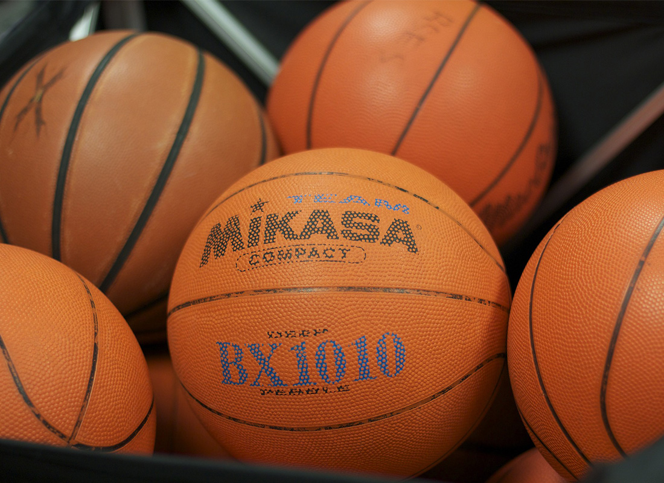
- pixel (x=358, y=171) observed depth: 54.6 cm
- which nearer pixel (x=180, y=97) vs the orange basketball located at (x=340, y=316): the orange basketball located at (x=340, y=316)
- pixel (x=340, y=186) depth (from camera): 52.9 cm
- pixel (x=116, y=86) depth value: 62.4 cm
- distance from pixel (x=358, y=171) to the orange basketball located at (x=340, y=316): 11.8 cm
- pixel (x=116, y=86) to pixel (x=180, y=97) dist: 5.3 cm
